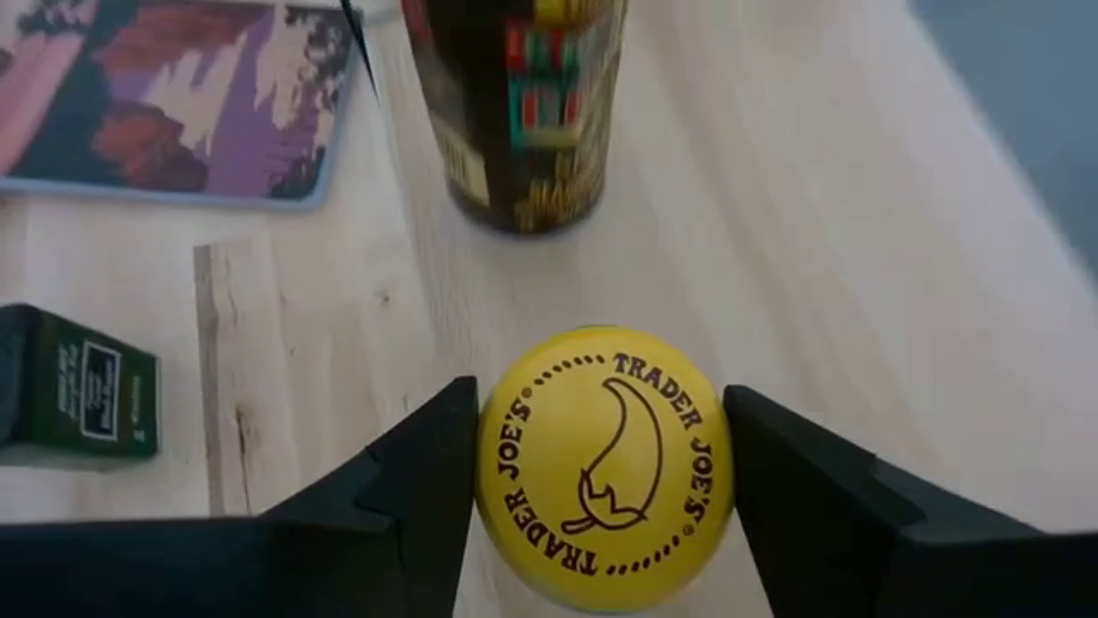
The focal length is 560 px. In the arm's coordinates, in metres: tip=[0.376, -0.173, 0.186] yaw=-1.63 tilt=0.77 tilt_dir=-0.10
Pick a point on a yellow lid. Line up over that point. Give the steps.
Yellow lid: at (604, 454)
Where the gripper would land: (605, 407)
Offset right in the image ~ -0.002 m
Offset up in the image ~ -0.011 m
Image right, in the arm's axes = (cos(yaw), sin(yaw)) = (cos(-1.63), sin(-1.63)) = (-0.059, -0.998)
Image up, in the arm's axes = (-sin(yaw), cos(yaw)) = (0.998, -0.059)
Move = offset right * image right + offset up * image up = -0.002 * (-0.059, -0.998) + (-0.011) * (0.998, -0.059) = (-0.011, 0.003) m
New position = tip + move = (0.376, -0.173) + (-0.011, 0.003) = (0.365, -0.170) m
Length of the move = sqrt((-0.011)**2 + 0.003**2) = 0.011 m
Lined up to begin with (within 0.02 m)? 0.011 < 0.02, so yes
